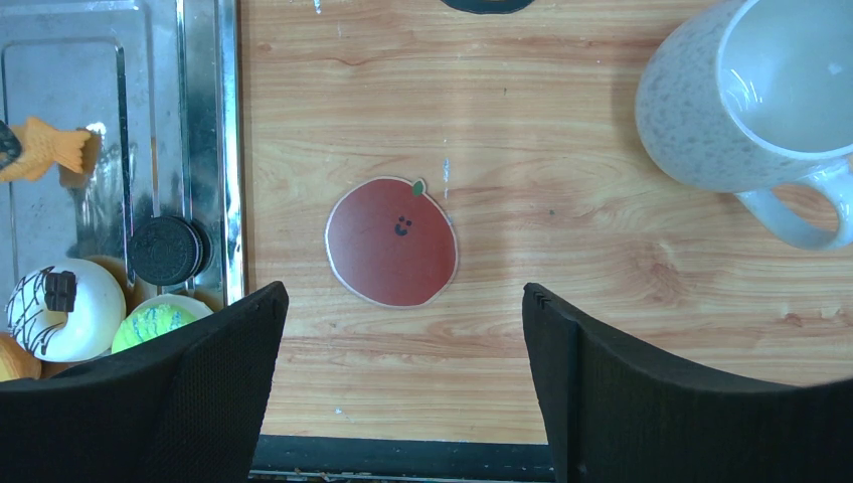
Closer to the gripper's fingertips: the white mug or the orange pastry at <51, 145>? Answer: The white mug
Say left or right: where is the red apple coaster at <389, 230> relative to the gripper in the picture? Answer: Left
Would 6 inches of travel straight ahead put the fingertips short of the red apple coaster at <389, 230>? Answer: Nope
Picture-wise, does getting the white mug to the red apple coaster at <389, 230> require moving it down or up? Answer: Down
